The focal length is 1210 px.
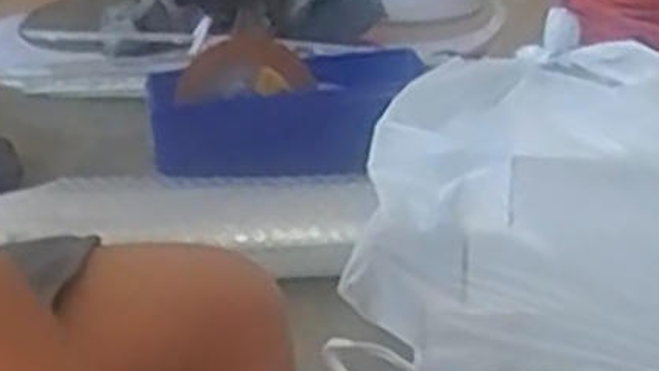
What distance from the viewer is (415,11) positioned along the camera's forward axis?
1337mm

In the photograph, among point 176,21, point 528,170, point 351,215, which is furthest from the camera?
point 176,21

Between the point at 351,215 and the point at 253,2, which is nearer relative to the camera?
the point at 351,215

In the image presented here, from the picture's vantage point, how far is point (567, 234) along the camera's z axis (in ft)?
2.162

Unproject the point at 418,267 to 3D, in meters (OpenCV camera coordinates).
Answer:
(0.050, 0.046, 0.683)

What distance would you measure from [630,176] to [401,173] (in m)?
0.135

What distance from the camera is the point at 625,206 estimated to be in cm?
64.6

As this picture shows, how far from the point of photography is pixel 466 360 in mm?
691

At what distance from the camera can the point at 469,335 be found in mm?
686

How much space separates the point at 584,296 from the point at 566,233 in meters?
0.039

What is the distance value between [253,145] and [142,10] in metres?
0.427

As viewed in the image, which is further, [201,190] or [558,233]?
[201,190]

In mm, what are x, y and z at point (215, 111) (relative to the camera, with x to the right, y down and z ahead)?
(-80, -52, 855)

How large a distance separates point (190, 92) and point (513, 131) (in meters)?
0.273

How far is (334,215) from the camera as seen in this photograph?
31.17 inches

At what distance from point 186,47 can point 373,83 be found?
33.1 centimetres

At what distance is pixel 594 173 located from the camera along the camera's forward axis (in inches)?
25.54

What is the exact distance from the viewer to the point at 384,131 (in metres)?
0.737

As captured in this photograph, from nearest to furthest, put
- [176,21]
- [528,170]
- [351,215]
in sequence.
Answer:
[528,170], [351,215], [176,21]

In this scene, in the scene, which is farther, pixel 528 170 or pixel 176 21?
pixel 176 21

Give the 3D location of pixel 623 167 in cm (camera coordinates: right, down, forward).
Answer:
(15.7, -1.0, 64.3)

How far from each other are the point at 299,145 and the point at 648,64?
0.820ft

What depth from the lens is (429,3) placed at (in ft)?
4.363
